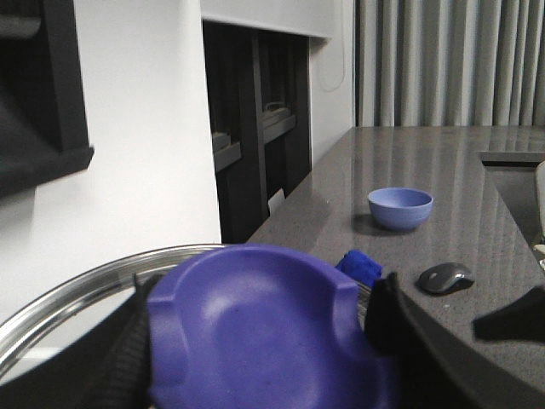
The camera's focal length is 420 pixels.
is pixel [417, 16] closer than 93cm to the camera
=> No.
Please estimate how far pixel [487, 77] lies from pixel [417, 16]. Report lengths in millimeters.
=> 491
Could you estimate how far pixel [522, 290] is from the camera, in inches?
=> 28.3
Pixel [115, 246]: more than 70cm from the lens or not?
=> No.
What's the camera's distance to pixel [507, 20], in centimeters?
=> 214.0
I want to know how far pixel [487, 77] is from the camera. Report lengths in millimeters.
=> 2236
